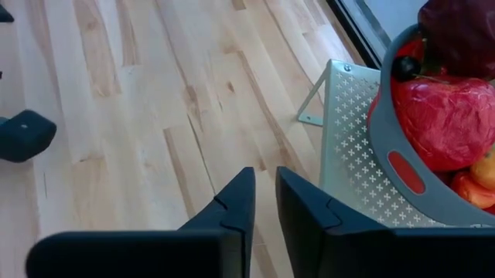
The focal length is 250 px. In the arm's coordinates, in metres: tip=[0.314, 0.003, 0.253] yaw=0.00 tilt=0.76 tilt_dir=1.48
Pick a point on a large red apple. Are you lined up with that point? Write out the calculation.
Large red apple: pixel (441, 112)
Going straight down, the gripper lands at: (238, 223)
Offset right in the picture: about 0.131 m
Offset up in the picture: about 0.061 m
Picture right, in the arm's axes = (cos(yaw), sin(yaw)) = (cos(0.00), sin(0.00)) = (1.000, 0.000)
Picture up, in the arm's axes = (-sin(yaw), cos(yaw)) = (0.000, 1.000)
Move = offset right * picture right + offset up * picture up = 0.131 * (1.000, 0.000) + 0.061 * (0.000, 1.000) = (0.131, 0.061) m
Goal = tip + move = (0.314, 0.003) + (0.131, 0.061) = (0.445, 0.064) m
Length of the move = sqrt(0.131^2 + 0.061^2) = 0.145 m
Lined up (within 0.02 m)? 0.145 >= 0.02, so no
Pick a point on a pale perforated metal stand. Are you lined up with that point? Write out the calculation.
Pale perforated metal stand: pixel (344, 147)
Going straight down, the gripper lands at: (238, 223)
Offset right in the picture: about 0.105 m
Offset up in the picture: about 0.070 m
Picture right, in the arm's axes = (cos(yaw), sin(yaw)) = (cos(0.00), sin(0.00)) = (1.000, 0.000)
Picture up, in the arm's axes = (-sin(yaw), cos(yaw)) = (0.000, 1.000)
Move = offset right * picture right + offset up * picture up = 0.105 * (1.000, 0.000) + 0.070 * (0.000, 1.000) = (0.105, 0.070) m
Goal = tip + move = (0.314, 0.003) + (0.105, 0.070) = (0.419, 0.073) m
Length of the move = sqrt(0.105^2 + 0.070^2) = 0.126 m
Lined up (within 0.02 m)? 0.126 >= 0.02, so no
